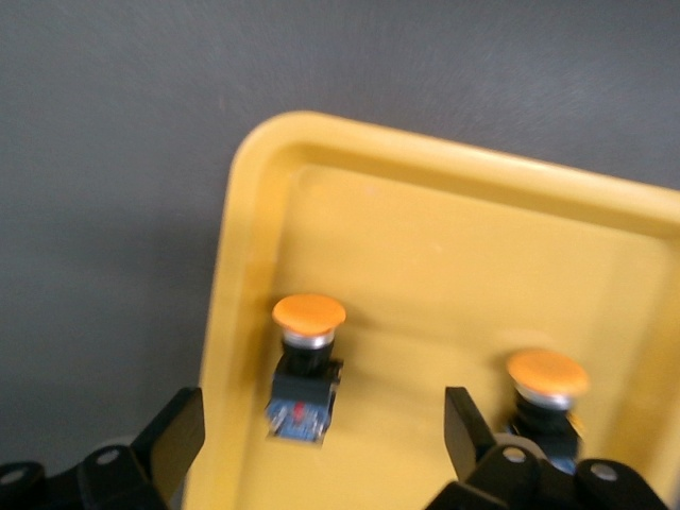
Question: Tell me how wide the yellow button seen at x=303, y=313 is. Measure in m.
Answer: about 0.040 m

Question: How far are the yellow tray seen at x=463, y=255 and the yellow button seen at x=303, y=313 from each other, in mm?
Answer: about 96 mm

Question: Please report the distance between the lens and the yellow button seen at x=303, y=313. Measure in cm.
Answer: about 22.2 cm

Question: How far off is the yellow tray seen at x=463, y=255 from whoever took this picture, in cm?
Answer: about 23.5 cm

